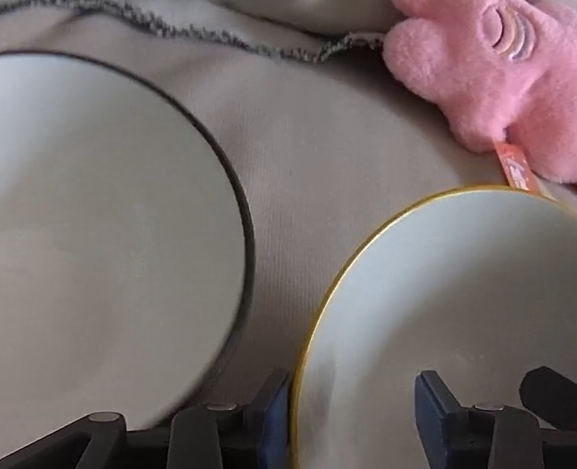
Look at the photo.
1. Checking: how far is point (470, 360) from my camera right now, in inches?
~7 in
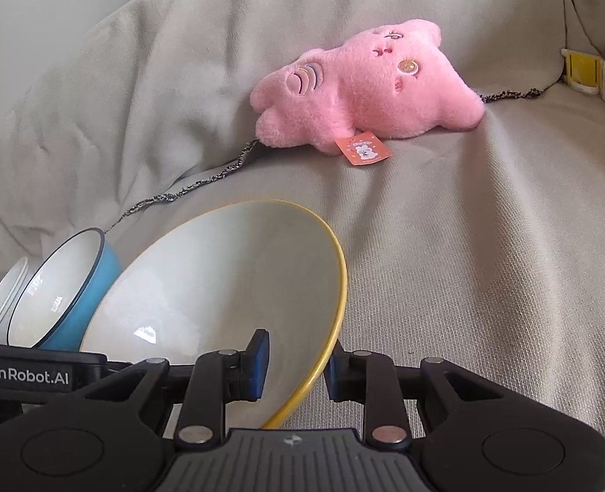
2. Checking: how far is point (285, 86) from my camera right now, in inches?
~13 in
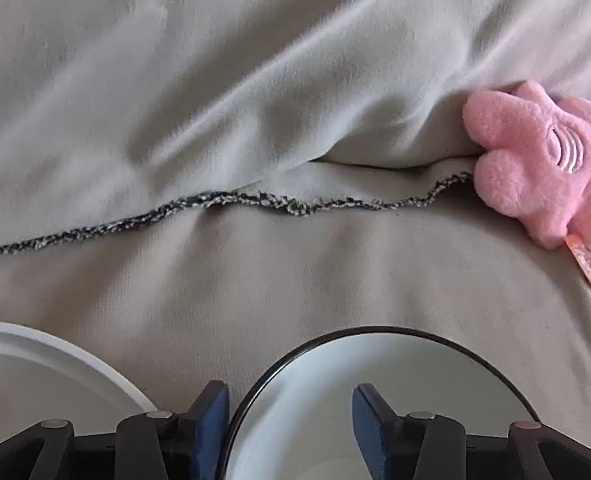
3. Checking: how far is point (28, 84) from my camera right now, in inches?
~9 in
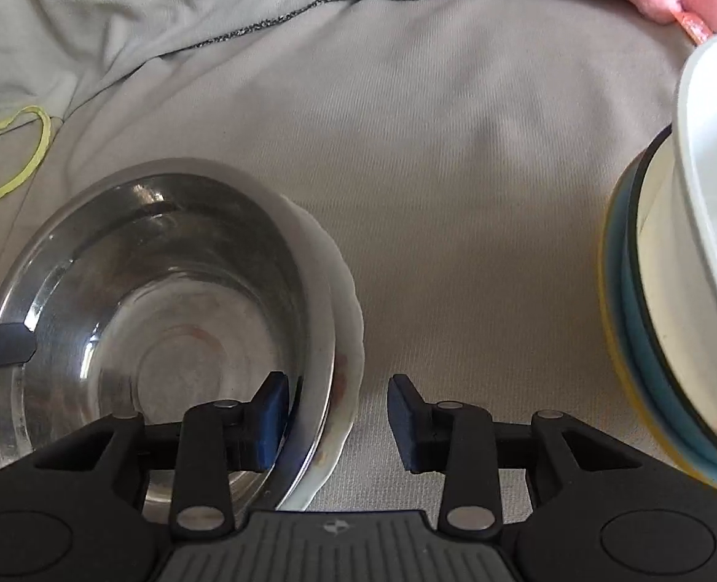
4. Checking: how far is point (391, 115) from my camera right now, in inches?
~11 in
